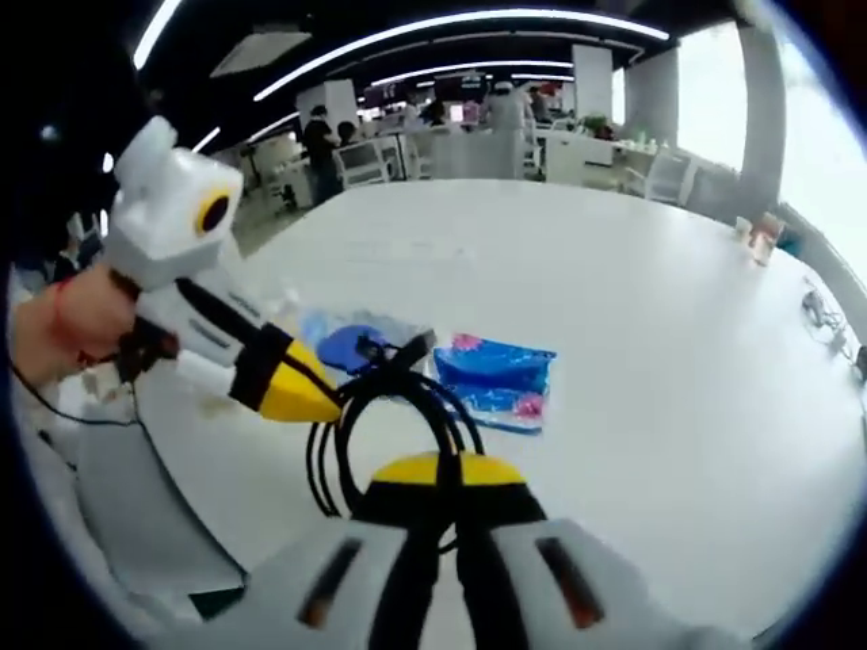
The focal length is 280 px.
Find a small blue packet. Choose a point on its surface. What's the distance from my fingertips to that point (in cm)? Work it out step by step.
Where the fingertips would meet: at (470, 444), depth ≈ 12.8 cm
Small blue packet: at (497, 379), depth ≈ 29.4 cm
Ahead = object depth − fingertip depth = 29.4 − 12.8 = 16.6 cm
Right of the fingertips ≈ 4.3 cm
Down from the fingertips ≈ -0.1 cm
Total distance = √(ahead² + right² + down²) = √(16.6² + 4.3² + (-0.1)²) = 17.1 cm
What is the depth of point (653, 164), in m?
1.694
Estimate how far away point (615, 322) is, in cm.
35.3
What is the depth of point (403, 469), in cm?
8.9
